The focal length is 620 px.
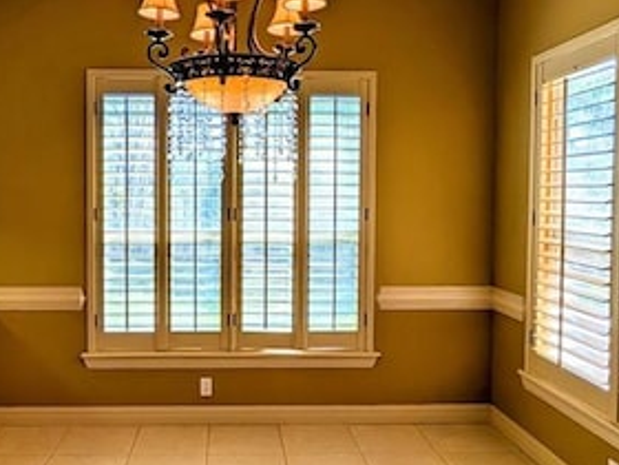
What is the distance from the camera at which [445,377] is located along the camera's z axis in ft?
14.0

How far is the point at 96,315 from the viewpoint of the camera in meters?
3.86

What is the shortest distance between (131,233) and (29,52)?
132 cm

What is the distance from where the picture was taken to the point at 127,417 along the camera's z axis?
3.96 metres

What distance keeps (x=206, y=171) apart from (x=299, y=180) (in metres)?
0.59

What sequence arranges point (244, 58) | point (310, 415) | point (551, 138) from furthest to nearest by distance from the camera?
point (310, 415) > point (551, 138) > point (244, 58)

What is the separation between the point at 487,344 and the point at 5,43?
369cm

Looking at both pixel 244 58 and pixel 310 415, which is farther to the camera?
pixel 310 415

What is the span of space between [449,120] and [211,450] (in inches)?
100

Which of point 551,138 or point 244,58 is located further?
point 551,138

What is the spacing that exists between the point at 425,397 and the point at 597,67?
2310 mm

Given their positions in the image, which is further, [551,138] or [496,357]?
[496,357]

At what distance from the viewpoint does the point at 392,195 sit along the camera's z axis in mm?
4107

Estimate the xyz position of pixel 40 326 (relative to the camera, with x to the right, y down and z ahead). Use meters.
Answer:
(-1.75, 0.61, 3.87)

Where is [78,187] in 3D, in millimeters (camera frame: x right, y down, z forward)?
(-1488, -291, 3816)

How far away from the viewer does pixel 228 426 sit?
4019 millimetres

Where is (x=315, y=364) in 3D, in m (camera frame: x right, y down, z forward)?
(0.02, 0.86, 4.10)

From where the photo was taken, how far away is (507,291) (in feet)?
13.2

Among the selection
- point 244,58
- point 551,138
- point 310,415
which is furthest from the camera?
point 310,415

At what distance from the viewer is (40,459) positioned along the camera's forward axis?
3.41 m

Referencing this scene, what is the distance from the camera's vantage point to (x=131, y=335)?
3.90 metres

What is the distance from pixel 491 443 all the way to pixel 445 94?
7.21 feet

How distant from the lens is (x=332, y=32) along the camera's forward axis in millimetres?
3993
